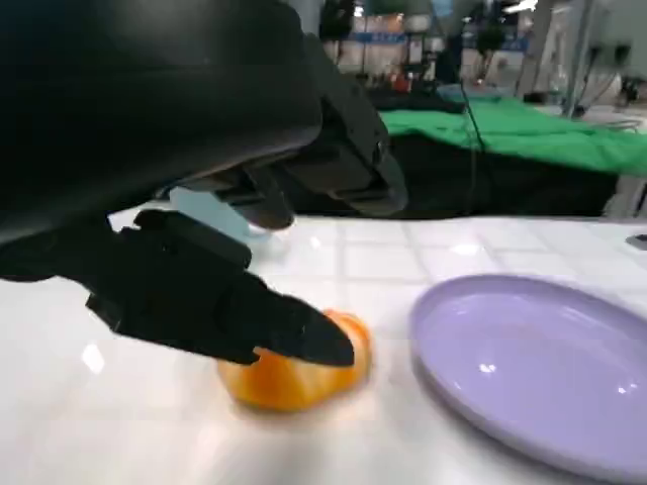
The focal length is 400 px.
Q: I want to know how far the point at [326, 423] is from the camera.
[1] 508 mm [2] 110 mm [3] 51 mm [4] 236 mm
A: [4] 236 mm
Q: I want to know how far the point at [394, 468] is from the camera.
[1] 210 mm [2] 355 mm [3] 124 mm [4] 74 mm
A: [1] 210 mm
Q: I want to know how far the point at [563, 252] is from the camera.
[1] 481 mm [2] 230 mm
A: [1] 481 mm
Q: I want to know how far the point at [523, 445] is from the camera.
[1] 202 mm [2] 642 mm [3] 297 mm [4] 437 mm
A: [1] 202 mm
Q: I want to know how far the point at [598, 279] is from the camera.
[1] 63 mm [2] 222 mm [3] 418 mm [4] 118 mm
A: [3] 418 mm
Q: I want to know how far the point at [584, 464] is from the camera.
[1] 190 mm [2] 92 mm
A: [1] 190 mm
